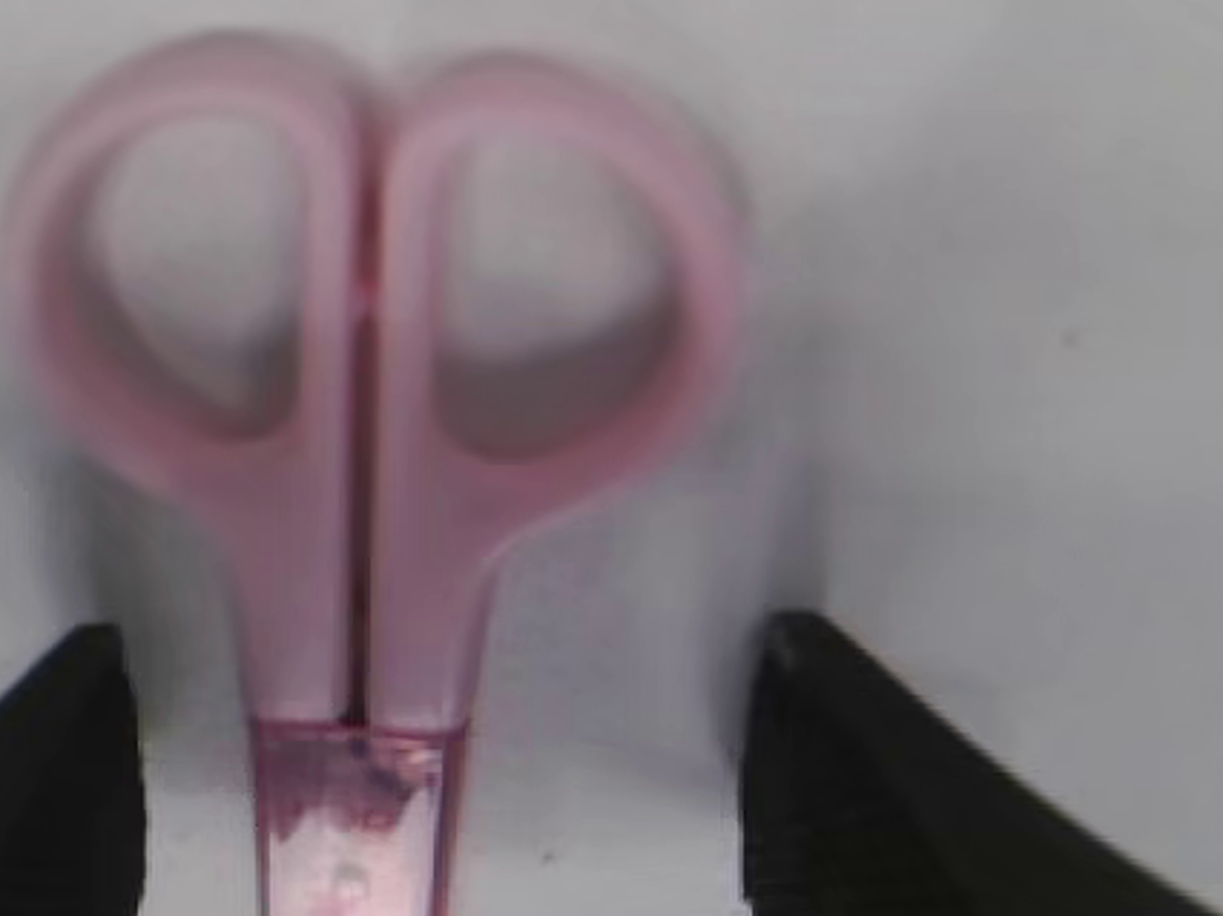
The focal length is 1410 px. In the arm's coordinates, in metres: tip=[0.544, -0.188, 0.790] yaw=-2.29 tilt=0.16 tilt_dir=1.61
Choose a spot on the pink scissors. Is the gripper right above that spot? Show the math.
Pink scissors: at (371, 509)
Spot straight below the gripper: (435, 662)
Error right in the picture ≈ -0.005 m
Error up in the picture ≈ 0.016 m
Picture right, in the arm's axes = (cos(yaw), sin(yaw)) = (cos(-2.29), sin(-2.29)) = (-0.659, -0.752)
Picture up, in the arm's axes = (-sin(yaw), cos(yaw)) = (0.752, -0.659)
Move = error right × picture right + error up × picture up = -0.005 × (-0.659, -0.752) + 0.016 × (0.752, -0.659) = (0.015, -0.007) m
Goal = tip + move = (0.544, -0.188) + (0.015, -0.007) = (0.559, -0.195) m
Length of the move = √(0.015² + (-0.007)²) = 0.017 m
Lined up (within 0.02 m)? 0.017 < 0.02, so yes
